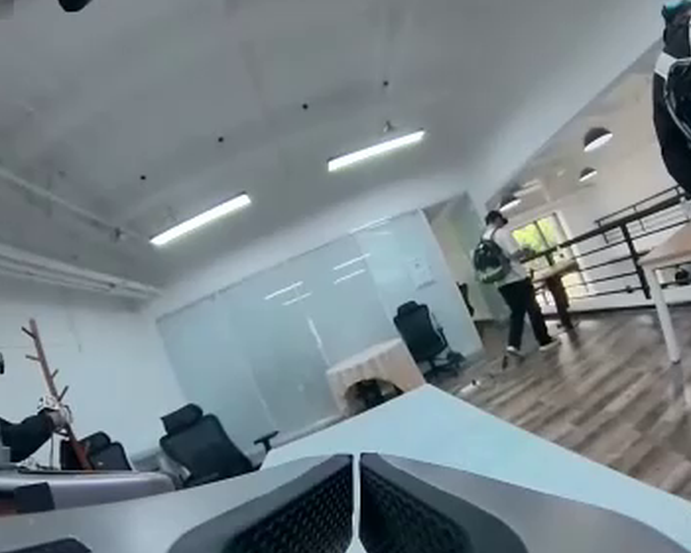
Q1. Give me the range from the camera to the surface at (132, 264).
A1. 3.91 m, roughly.

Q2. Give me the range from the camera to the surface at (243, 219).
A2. Looks like 4.11 m.

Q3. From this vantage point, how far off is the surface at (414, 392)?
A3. Approximately 1.24 m.

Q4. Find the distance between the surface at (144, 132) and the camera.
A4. I'd say 2.61 m.

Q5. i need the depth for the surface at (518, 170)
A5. I'd estimate 3.42 m.

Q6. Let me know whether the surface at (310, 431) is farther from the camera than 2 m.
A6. Yes

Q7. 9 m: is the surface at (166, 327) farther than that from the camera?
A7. No

